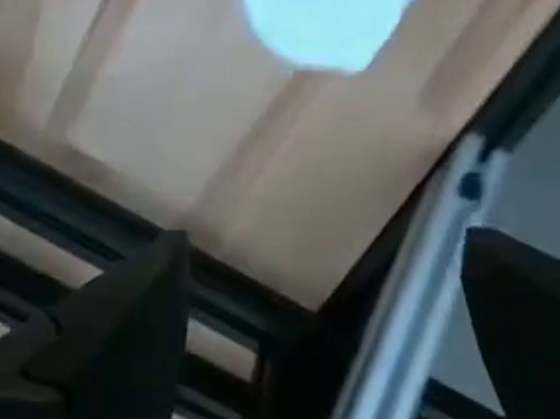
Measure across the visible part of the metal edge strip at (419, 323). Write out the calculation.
Real size ≈ 3.1 cm
Edges: (375, 307), (444, 333)
Size in pixels = √((444 − 375)² + (333 − 307)²) = 74 px
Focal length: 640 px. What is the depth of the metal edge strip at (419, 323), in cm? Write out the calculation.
Distance from the camera = focal length × real size / size in pixels = 640 × 3.1 / 74 = 26.8 cm
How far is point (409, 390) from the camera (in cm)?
24.9
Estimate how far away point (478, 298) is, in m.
0.100
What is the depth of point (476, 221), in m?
0.265
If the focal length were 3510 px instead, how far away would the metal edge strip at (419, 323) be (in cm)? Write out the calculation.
Distance from the camera = focal length × real size / size in pixels = 3510 × 3.1 / 74 = 147.0 cm
